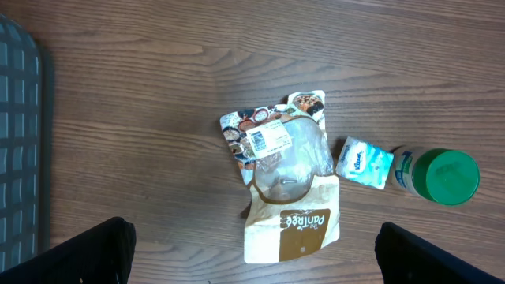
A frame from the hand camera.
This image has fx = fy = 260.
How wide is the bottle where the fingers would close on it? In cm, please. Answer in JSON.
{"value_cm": 6.2}

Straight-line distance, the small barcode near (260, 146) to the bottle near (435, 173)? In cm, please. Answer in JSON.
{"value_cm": 20.5}

